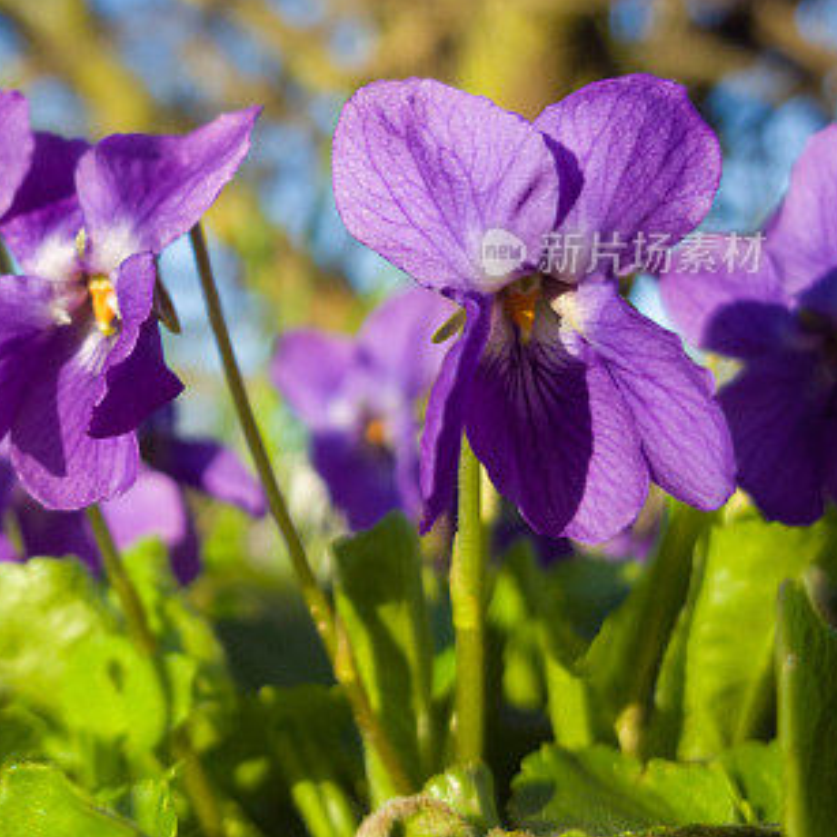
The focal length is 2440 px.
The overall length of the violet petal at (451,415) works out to 1.1 centimetres.
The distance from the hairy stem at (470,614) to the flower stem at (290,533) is 1.0 centimetres.
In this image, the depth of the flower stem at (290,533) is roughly 12.4 centimetres.
